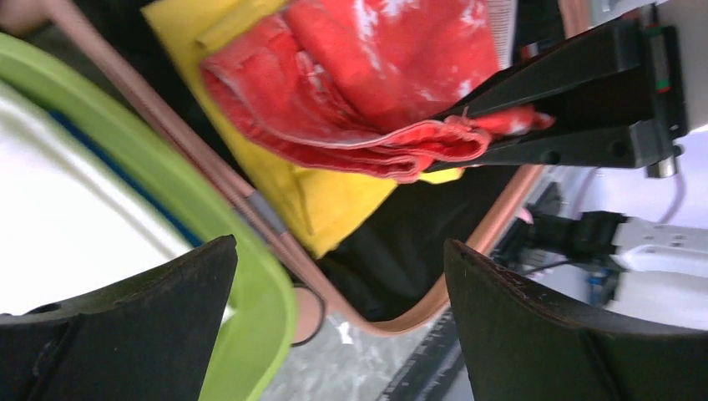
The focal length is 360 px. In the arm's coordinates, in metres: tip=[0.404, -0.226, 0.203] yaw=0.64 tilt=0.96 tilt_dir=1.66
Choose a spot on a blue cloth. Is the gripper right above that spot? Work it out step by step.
Blue cloth: at (190, 237)
Spot straight below the gripper: (267, 220)
Offset right in the image ≈ -0.024 m
Offset up in the image ≈ -0.023 m
Image right, in the arm's axes = (cos(yaw), sin(yaw)) = (cos(0.64), sin(0.64)) = (0.802, 0.597)
Image up, in the arm's axes = (-sin(yaw), cos(yaw)) = (-0.597, 0.802)
Move = offset right × image right + offset up × image up = -0.024 × (0.802, 0.597) + (-0.023) × (-0.597, 0.802) = (-0.006, -0.033) m
Target = tip + move = (0.404, -0.226) + (-0.006, -0.033) = (0.398, -0.259) m
Distance to move = √((-0.006)² + (-0.033)²) = 0.034 m
Lined up (within 0.02 m)? 0.034 ≥ 0.02, so no
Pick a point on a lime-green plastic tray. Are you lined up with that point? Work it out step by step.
Lime-green plastic tray: at (254, 338)
Spot straight below the gripper: (267, 220)
Offset right in the image ≈ 0.017 m, ignoring height (the point only appears left of the landing spot because of the viewpoint)
Offset up in the image ≈ -0.108 m
Image right, in the arm's axes = (cos(yaw), sin(yaw)) = (cos(0.64), sin(0.64)) = (0.802, 0.597)
Image up, in the arm's axes = (-sin(yaw), cos(yaw)) = (-0.597, 0.802)
Move = offset right × image right + offset up × image up = 0.017 × (0.802, 0.597) + (-0.108) × (-0.597, 0.802) = (0.078, -0.076) m
Target = tip + move = (0.404, -0.226) + (0.078, -0.076) = (0.482, -0.302) m
Distance to move = √(0.078² + (-0.076)²) = 0.109 m
Lined up (within 0.02 m)? 0.109 ≥ 0.02, so no
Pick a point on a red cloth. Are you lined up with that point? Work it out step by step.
Red cloth: at (331, 81)
Spot straight below the gripper: (267, 220)
Offset right in the image ≈ 0.053 m
Offset up in the image ≈ 0.086 m
Image right, in the arm's axes = (cos(yaw), sin(yaw)) = (cos(0.64), sin(0.64)) = (0.802, 0.597)
Image up, in the arm's axes = (-sin(yaw), cos(yaw)) = (-0.597, 0.802)
Move = offset right × image right + offset up × image up = 0.053 × (0.802, 0.597) + 0.086 × (-0.597, 0.802) = (-0.009, 0.101) m
Target = tip + move = (0.404, -0.226) + (-0.009, 0.101) = (0.395, -0.125) m
Distance to move = √((-0.009)² + 0.101²) = 0.101 m
Lined up (within 0.02 m)? 0.101 ≥ 0.02, so no
